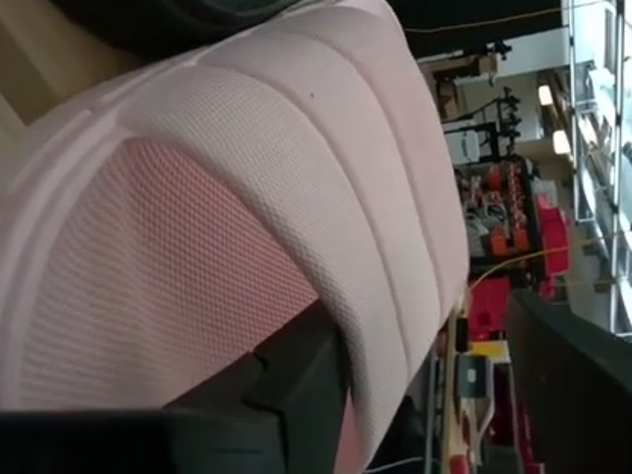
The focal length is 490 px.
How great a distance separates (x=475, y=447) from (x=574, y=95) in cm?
363.9

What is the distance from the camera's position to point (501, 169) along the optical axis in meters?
3.316

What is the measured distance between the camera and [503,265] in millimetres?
2723

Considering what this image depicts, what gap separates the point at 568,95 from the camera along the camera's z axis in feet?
14.444

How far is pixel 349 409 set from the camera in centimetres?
10.0

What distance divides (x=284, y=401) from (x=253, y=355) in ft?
0.047

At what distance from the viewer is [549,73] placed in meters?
4.481

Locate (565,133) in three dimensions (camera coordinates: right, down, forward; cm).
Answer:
(239.4, -99.6, 443.6)

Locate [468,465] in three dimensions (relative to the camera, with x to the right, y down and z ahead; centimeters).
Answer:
(61.9, 92.9, 194.1)

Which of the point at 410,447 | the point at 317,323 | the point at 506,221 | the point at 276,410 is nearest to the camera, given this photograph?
the point at 276,410

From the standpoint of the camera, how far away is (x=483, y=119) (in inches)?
191.96

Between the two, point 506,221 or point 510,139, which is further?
point 510,139

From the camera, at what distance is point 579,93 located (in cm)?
436.4

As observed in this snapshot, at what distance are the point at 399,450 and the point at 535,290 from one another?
48.76 inches

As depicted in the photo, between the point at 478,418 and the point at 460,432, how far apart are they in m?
0.128

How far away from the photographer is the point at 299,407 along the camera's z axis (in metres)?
0.067

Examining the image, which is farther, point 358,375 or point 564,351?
point 358,375

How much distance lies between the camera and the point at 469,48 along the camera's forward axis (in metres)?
4.342

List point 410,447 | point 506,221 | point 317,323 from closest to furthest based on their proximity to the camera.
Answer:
point 317,323 < point 410,447 < point 506,221

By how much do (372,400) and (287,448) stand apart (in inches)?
1.56

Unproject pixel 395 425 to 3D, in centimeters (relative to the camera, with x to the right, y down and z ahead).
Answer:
(39.3, 92.8, 240.0)

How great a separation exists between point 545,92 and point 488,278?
2.697 m

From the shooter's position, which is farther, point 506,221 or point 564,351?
point 506,221
